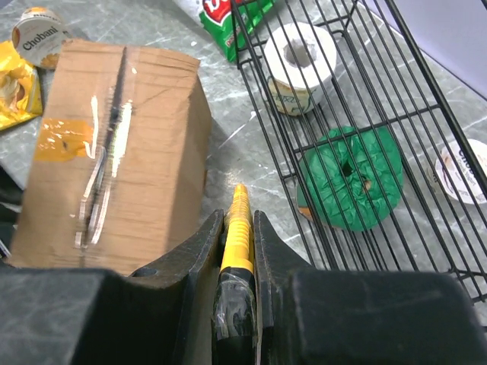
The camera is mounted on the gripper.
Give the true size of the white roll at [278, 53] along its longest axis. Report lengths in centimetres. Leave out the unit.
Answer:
12.7
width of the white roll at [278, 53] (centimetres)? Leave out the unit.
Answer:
9.1
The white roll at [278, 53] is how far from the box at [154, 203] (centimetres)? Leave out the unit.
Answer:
25.6
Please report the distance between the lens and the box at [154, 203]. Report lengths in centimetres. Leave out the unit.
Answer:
29.8
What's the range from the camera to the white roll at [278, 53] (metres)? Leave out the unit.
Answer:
0.401
